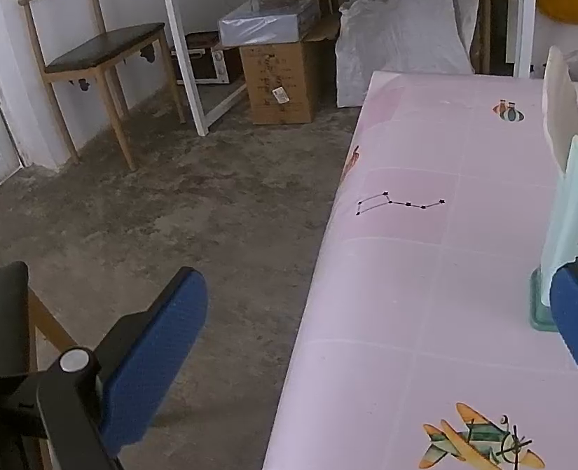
Farther one, point (537, 375) or point (522, 211)? -> Point (522, 211).
Check if point (567, 135) is closer to camera than point (281, 7). Write 1 for yes and 0 for no. -> 1
For this image, determine the depth of point (95, 7). -> 58.4 in.
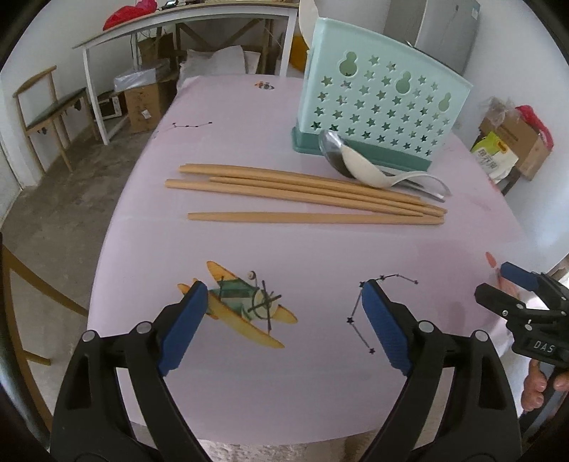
Farther one, point (130, 136) or point (229, 83)? -> Point (130, 136).
Check if point (258, 156) is closer to camera than point (277, 254). Write 1 for yes and 0 for no. -> 0
For this image, determine the depth of point (292, 215). -> 6.5 in.
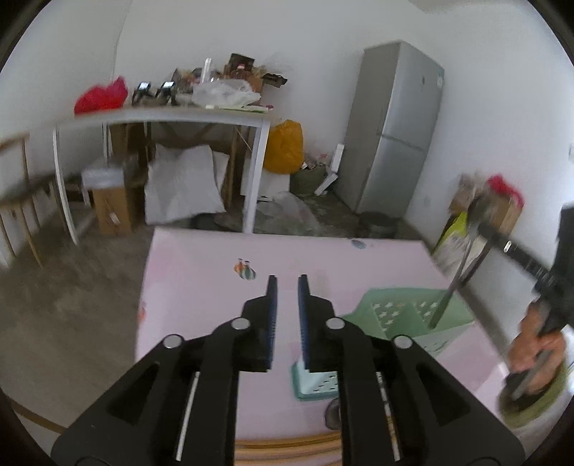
Farther one, point (304, 75) or point (230, 243)? -> Point (304, 75).
Check if point (433, 337) is closer to camera than point (211, 255). Write 1 for yes and 0 for no. -> 1
For this image, determine the depth of point (271, 97). -> 68.5 in.
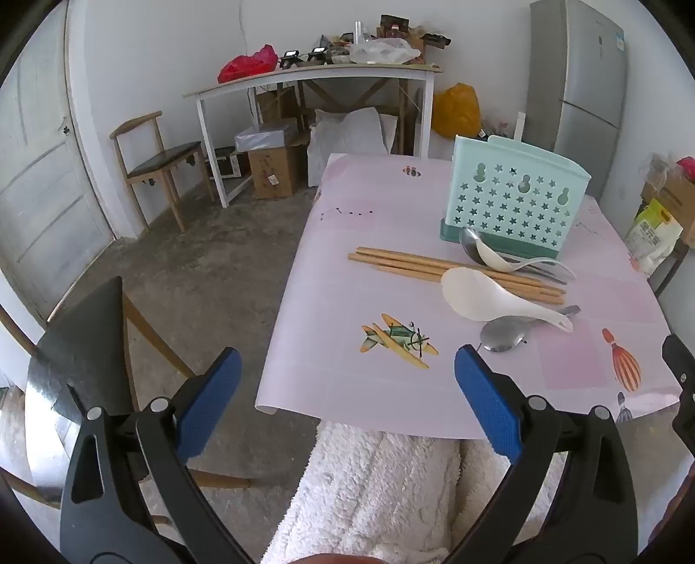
Farther one, point (438, 450) or point (416, 106)? -> Point (416, 106).
Check if point (210, 354) is closer to camera than point (496, 104). Write 1 for yes and 0 for no. -> 1
For this image, determine the depth of point (484, 129). -> 62.9 in.
